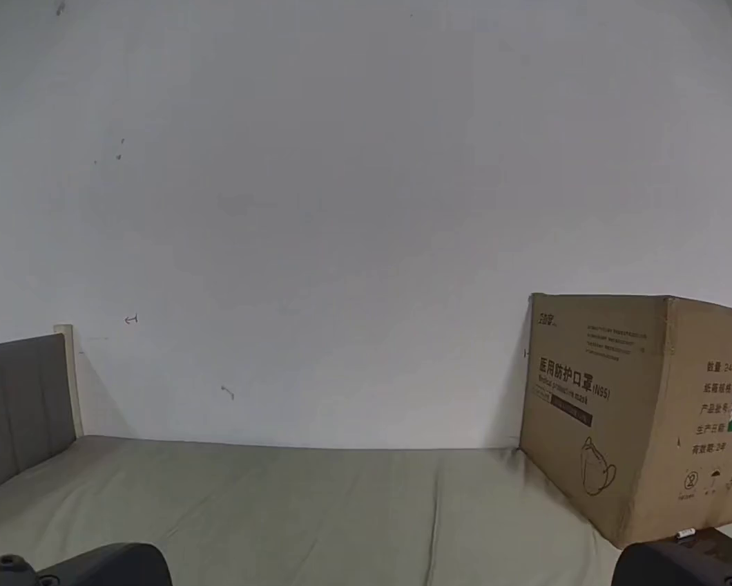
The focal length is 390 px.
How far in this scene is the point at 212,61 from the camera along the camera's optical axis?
113.3 cm

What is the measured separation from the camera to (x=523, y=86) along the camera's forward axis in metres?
1.117

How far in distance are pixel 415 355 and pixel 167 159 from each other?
3.268ft

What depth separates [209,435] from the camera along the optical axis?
1.117 m

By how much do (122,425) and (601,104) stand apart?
1.948 metres

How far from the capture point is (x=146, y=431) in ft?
3.660

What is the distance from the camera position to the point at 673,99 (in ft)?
3.571

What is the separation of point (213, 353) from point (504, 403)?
909mm

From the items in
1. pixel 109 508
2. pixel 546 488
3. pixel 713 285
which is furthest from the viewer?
pixel 713 285

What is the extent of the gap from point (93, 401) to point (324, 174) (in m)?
1.071

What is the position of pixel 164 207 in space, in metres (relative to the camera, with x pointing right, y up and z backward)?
(-0.629, 0.287, -1.129)

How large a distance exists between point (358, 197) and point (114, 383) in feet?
3.217

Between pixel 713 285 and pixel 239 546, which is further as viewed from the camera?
pixel 713 285

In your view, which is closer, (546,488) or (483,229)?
(546,488)

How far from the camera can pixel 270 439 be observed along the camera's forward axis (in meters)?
1.119

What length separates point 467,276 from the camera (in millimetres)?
1134

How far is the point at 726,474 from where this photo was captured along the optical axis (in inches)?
20.85

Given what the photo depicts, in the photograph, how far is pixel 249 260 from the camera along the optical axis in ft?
3.703

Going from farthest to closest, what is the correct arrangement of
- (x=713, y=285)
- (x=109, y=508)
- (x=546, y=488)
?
(x=713, y=285) > (x=546, y=488) > (x=109, y=508)

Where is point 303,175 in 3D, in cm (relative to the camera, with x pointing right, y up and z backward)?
(-18.4, 35.1, -113.2)

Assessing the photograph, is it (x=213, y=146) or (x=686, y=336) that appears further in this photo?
(x=213, y=146)

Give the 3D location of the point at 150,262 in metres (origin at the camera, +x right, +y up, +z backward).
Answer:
(-0.673, 0.116, -1.126)

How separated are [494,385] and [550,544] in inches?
23.15
